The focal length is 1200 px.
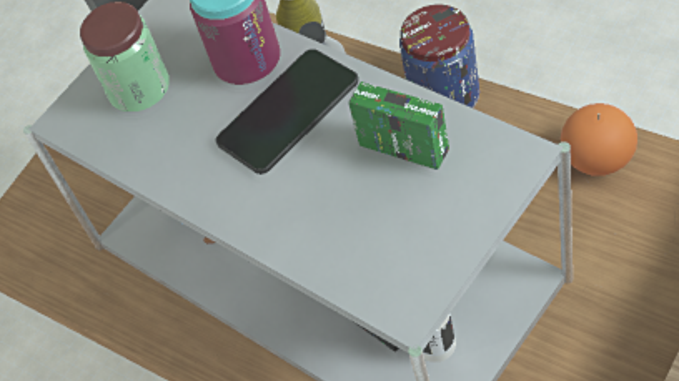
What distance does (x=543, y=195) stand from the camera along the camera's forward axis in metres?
1.442

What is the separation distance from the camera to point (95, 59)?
3.987 feet

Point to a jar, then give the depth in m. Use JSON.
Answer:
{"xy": [123, 57], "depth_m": 1.210}

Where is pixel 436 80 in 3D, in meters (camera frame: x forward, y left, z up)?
(1.451, -0.114, 0.131)

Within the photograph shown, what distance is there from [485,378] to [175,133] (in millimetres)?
419

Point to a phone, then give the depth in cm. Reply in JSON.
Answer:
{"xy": [287, 110], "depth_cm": 124.1}

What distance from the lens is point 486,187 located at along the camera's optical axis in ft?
3.807

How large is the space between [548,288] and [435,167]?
0.260 m

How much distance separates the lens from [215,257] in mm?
1449

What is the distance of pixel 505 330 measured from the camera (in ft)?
4.388

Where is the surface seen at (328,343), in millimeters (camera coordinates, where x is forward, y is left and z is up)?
(1361, 13, -172)

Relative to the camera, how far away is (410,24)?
144.9 cm

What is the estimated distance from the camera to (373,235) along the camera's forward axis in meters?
1.150

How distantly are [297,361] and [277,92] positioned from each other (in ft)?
1.019

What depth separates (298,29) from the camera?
1.488m
